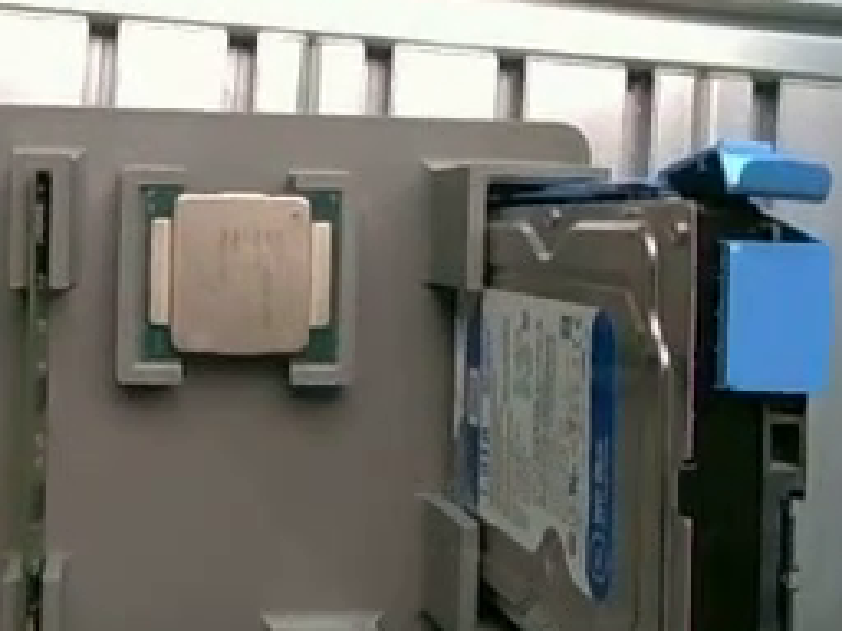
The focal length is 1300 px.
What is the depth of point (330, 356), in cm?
35.5
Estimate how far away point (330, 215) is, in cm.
35.6
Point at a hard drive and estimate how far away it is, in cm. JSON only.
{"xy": [573, 451], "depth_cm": 27.2}
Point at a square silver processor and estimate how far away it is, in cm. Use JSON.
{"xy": [235, 277], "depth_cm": 35.0}
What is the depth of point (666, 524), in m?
0.230
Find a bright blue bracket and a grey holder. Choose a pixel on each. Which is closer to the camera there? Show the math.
Bright blue bracket: pixel (754, 303), depth ~ 22.0 cm
Grey holder: pixel (192, 514), depth ~ 36.0 cm
Compare the depths: 22.0 < 36.0
Closer to the camera: bright blue bracket
